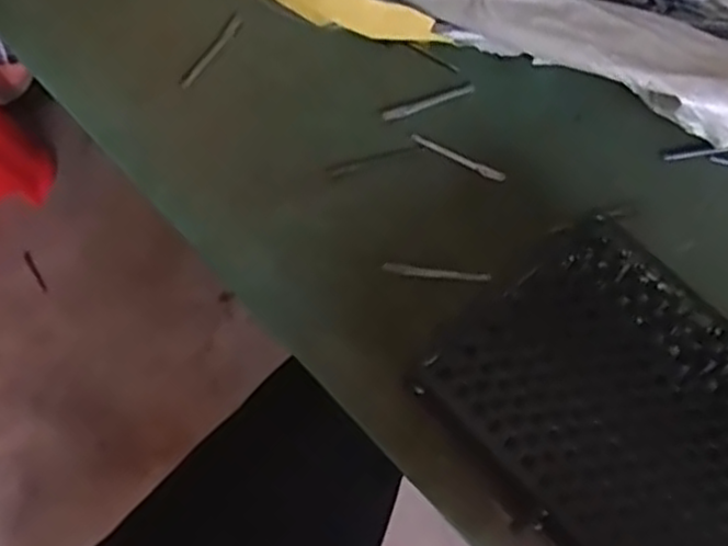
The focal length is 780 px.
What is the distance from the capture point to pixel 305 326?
468 millimetres

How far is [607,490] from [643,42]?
28.3cm

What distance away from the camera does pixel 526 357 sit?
0.391 meters

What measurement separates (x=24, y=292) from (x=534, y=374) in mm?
917

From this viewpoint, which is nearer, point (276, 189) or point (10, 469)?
point (276, 189)

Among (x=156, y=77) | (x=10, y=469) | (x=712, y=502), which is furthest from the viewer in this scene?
(x=10, y=469)

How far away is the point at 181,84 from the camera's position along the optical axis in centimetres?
54.6

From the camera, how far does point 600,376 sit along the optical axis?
38.0 cm

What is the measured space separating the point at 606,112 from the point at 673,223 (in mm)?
86

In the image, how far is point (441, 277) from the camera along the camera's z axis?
0.480 m

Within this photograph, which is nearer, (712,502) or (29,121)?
(712,502)

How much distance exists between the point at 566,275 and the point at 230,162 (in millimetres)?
237

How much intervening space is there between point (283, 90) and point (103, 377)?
0.684 metres

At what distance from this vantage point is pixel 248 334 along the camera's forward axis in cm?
113.5

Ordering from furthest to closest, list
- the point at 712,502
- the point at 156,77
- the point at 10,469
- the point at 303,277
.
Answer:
the point at 10,469 → the point at 156,77 → the point at 303,277 → the point at 712,502

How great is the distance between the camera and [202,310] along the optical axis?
111.6 centimetres

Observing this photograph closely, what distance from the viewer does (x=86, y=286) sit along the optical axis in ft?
3.621

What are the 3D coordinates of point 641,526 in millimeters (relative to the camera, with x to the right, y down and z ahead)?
(131, 119, 358)

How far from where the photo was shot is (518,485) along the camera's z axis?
376 mm

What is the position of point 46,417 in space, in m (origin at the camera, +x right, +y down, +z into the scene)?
(-0.427, 0.195, 1.076)

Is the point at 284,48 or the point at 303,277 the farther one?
the point at 284,48

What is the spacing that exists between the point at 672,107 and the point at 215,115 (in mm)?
297

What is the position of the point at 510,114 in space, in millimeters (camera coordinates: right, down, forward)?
(99, -107, 522)
